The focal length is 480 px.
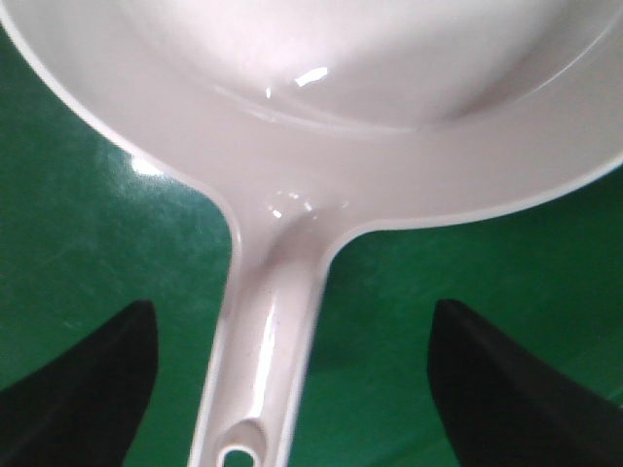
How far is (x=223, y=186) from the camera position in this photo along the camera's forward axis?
0.14 m

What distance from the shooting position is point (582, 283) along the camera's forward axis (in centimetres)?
20.6

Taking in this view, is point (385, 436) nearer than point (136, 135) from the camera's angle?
No

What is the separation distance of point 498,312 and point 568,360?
0.132 feet

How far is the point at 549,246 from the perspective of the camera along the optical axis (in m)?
0.20

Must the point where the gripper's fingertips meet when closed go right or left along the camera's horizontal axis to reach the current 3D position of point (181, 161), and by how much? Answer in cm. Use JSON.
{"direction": "left", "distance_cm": 3.6}

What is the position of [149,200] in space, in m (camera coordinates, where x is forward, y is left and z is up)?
(0.218, 0.068, 0.005)

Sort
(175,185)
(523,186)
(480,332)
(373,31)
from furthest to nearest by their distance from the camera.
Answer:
(175,185) → (373,31) → (523,186) → (480,332)

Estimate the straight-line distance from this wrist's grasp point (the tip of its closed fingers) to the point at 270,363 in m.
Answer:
0.04

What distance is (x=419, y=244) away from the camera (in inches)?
8.20

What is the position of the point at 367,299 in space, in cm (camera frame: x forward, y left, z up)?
(22.2, -3.2, -4.0)

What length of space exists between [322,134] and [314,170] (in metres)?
0.04

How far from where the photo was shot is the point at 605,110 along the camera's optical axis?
0.14 meters

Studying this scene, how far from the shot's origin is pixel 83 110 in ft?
0.47

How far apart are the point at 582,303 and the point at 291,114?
149 millimetres

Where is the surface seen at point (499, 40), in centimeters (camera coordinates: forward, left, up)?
(17.7, -7.3, 6.3)

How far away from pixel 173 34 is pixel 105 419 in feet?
0.48

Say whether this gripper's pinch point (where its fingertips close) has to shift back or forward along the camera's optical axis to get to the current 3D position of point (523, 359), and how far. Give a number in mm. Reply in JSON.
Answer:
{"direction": "back", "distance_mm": 28}

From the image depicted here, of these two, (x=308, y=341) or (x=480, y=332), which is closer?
(x=480, y=332)

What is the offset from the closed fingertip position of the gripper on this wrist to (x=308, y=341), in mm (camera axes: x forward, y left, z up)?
(30, -3, -10)

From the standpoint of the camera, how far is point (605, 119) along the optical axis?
138mm

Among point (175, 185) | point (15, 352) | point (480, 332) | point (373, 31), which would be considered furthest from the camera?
point (15, 352)

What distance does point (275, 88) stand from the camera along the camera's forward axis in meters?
0.19

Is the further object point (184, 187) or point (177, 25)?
point (184, 187)

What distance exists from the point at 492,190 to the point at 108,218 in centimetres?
16.8

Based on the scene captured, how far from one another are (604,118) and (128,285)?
206 mm

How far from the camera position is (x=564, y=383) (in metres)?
0.08
